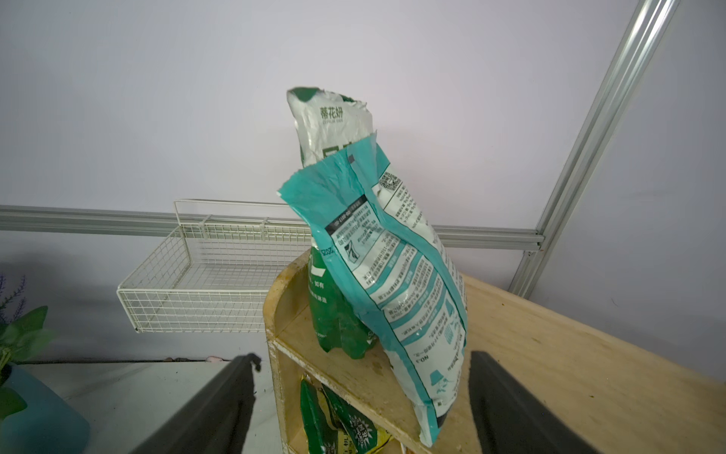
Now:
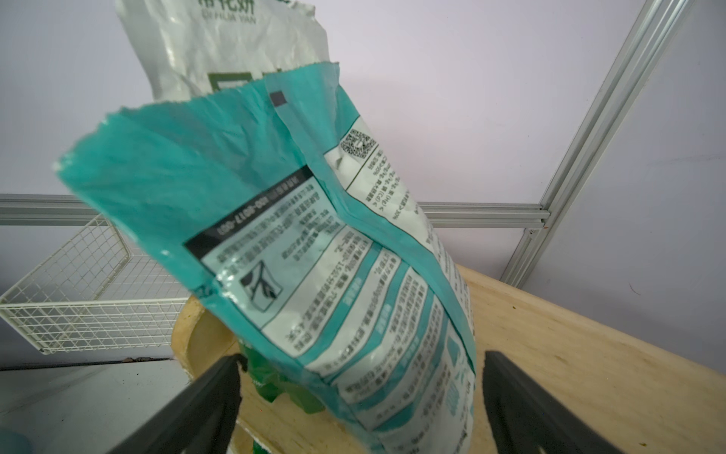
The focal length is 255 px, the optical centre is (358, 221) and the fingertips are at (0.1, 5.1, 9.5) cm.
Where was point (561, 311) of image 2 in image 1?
[541, 309]
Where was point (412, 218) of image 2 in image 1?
[424, 228]
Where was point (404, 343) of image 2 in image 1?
[419, 292]
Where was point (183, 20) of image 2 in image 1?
[316, 127]
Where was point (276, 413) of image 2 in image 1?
[331, 359]
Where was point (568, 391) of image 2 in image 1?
[539, 361]
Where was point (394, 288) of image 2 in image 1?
[414, 264]
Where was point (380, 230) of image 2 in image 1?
[404, 233]
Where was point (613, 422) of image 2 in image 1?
[570, 381]
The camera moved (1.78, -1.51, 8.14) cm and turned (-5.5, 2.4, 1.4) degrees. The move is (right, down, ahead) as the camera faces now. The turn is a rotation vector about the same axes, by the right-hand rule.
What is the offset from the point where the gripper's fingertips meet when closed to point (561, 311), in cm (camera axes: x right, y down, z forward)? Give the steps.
Same point in image 1: (541, 309)
Lens distortion: small
With the camera's turn undone = (541, 309) rotated by (5.5, -2.4, -1.4) degrees = (522, 276)
Disparity in x = 522 - 561 = -39 px
Pixels from centre = 522 - 358 = 164 px
Depth = (focal length * move right - pixels from centre * move ahead) / disparity = (255 * 1.78 - 164 * 8.14) / (-39) = (453.9 - 1334.96) / (-39) = -881.06 / (-39) = 22.6 cm
Right of the camera ≈ 18.0 cm
Down from the camera ≈ 7.5 cm
From the fingertips = (right, down, depth) - fingertips = (18.0, 7.5, 22.6) - (0.1, 5.1, 9.5) = (17.9, 2.4, 13.1) cm
Between the fingers? no
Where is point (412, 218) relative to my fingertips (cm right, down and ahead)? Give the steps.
Same point in image 1: (424, 228)
Lens distortion: small
With the camera's turn undone = (424, 228) rotated by (5.5, -2.4, -1.4) degrees = (413, 202)
Disparity in y = 202 - 218 = -16 px
Pixels from centre = 202 - 221 = -19 px
Depth = (focal length * move down - pixels from centre * move ahead) / disparity = (255 * (-1.51) - (-19) * 8.14) / (-16) = (-385.05 - (-154.66)) / (-16) = -230.39 / (-16) = 14.4 cm
Right of the camera = (x - centre x) * depth / focal length = (412 - 358) * 14.4 / 255 = 3.0 cm
Down from the camera = (y - centre y) * depth / focal length = (218 - 221) * 14.4 / 255 = -0.2 cm
From the fingertips = (right, down, depth) - fingertips = (3.0, -0.2, 14.4) - (0.1, 5.1, 9.5) = (2.9, -5.3, 4.9) cm
Between the fingers? no
